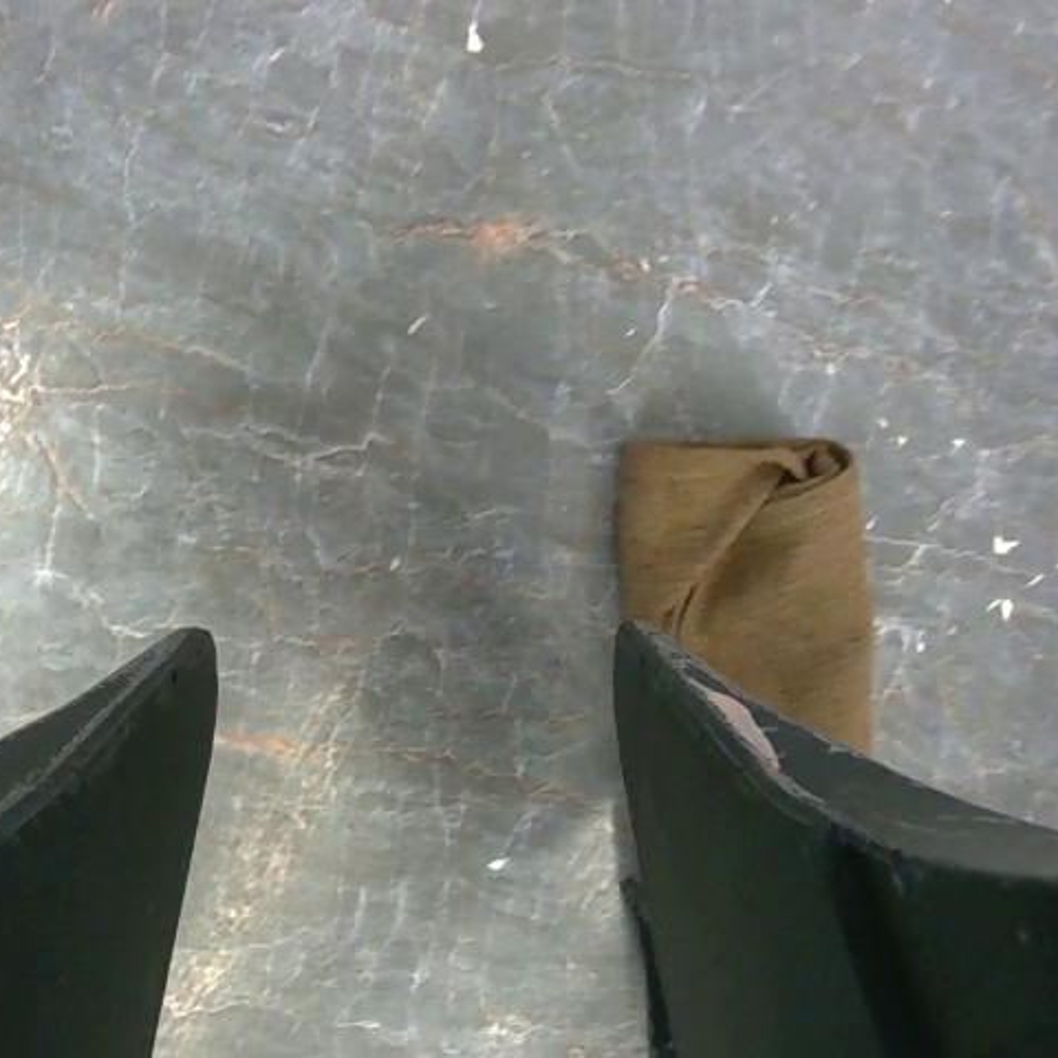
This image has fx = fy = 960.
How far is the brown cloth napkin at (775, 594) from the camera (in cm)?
32.5
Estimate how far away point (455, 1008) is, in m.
0.314
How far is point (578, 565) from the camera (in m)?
0.309
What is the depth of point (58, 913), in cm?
8.4
